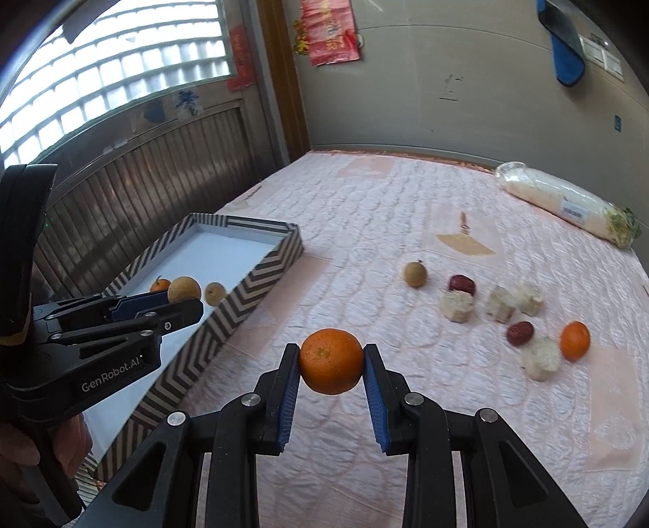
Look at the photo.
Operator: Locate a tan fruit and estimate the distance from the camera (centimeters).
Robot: (x=414, y=273), 21.9 centimeters
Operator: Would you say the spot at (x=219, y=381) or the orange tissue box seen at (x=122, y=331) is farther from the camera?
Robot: Not in the image
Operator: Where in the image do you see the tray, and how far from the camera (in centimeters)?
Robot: (x=243, y=301), 21.8 centimeters
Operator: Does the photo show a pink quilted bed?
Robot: Yes
